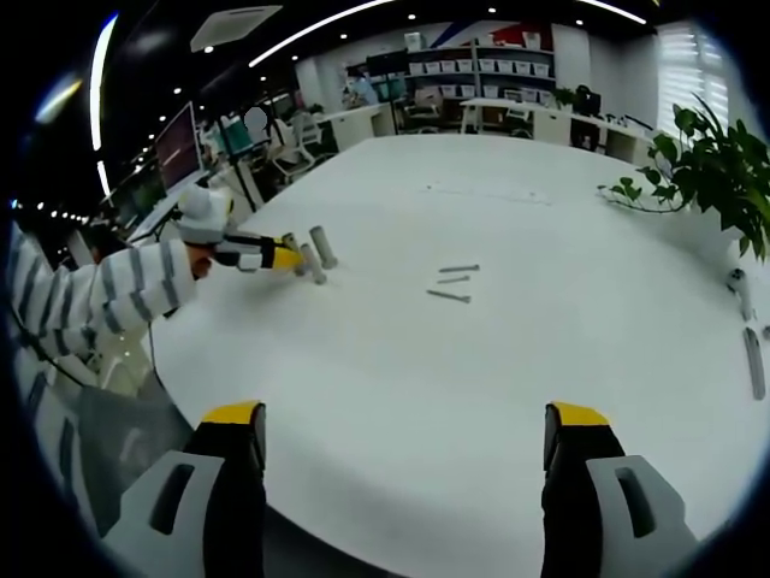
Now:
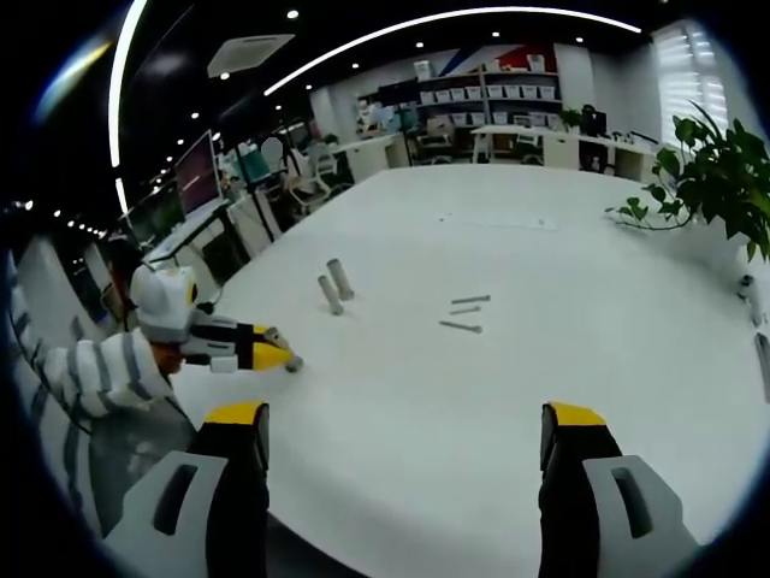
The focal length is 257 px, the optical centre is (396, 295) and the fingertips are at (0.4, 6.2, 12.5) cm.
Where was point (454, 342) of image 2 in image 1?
[441, 312]
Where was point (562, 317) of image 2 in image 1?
[552, 291]
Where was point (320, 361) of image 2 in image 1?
[301, 328]
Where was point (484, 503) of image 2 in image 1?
[475, 485]
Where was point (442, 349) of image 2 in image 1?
[428, 320]
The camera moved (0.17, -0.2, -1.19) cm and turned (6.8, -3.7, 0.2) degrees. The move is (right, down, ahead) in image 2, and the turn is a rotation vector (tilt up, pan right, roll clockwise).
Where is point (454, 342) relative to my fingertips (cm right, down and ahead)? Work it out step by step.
In image 1: (441, 312)
Lens distortion: small
Corrected for the turn = (441, 312) rotated by (-6.8, 3.7, -0.2) degrees = (459, 343)
Disparity in x = 459 - 454 = 5 px, too small to triangulate
Depth by eye ≈ 28.7 cm
Right of the camera ≈ 6.7 cm
Down from the camera ≈ 5.4 cm
Offset = (right, down, depth) - fingertips = (6.7, 5.4, 28.7) - (0.4, 6.2, 12.5) = (6.3, -0.8, 16.2) cm
If I closed now, would that point be between the fingertips? no
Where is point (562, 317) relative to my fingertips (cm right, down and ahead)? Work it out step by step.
In image 1: (552, 291)
Lens distortion: too large to triangulate
Depth by eye ≈ 27.3 cm
Right of the camera ≈ 20.7 cm
Down from the camera ≈ 2.7 cm
Offset = (right, down, depth) - fingertips = (20.7, 2.7, 27.3) - (0.4, 6.2, 12.5) = (20.3, -3.5, 14.8) cm
If I closed now, would that point be between the fingertips? no
